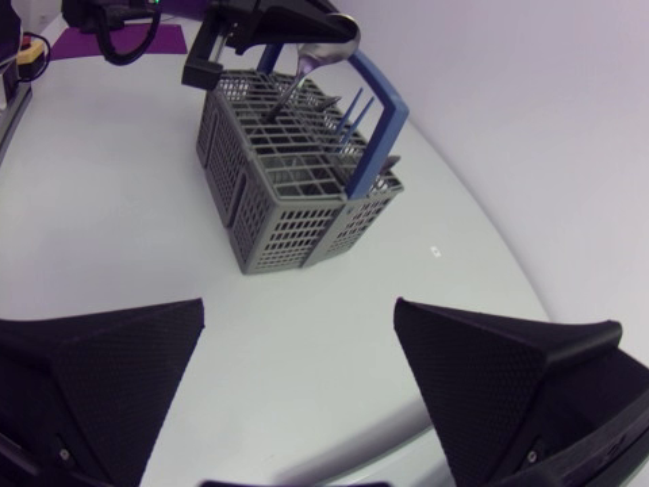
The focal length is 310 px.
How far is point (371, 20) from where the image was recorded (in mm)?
813

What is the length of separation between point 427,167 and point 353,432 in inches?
21.83

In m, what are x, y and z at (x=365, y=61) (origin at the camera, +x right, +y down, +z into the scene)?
(0.035, -0.144, 0.213)

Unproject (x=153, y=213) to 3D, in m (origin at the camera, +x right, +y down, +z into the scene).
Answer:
(-0.186, -0.032, 0.298)

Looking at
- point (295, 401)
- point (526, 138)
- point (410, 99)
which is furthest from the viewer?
point (410, 99)

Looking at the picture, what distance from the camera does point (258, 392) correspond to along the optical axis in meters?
0.242

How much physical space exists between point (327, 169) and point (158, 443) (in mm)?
272

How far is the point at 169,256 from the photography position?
0.280 metres

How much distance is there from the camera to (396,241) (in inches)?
17.37

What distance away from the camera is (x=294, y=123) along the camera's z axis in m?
0.290

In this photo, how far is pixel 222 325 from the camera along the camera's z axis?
0.871 ft

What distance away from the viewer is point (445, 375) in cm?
7.1

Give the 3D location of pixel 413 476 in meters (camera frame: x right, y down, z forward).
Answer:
(0.095, 0.238, 0.238)

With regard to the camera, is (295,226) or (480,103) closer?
(295,226)

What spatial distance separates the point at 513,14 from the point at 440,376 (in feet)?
2.597

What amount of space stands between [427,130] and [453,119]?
0.283ft

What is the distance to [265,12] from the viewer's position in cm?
15.0

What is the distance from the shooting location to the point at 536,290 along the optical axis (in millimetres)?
562

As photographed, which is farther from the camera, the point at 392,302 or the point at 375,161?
the point at 392,302

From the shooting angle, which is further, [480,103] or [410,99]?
[410,99]

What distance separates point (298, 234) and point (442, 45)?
71.2cm

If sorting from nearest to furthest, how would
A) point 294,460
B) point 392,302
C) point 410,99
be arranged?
1. point 294,460
2. point 392,302
3. point 410,99

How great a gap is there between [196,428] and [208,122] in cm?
32.4
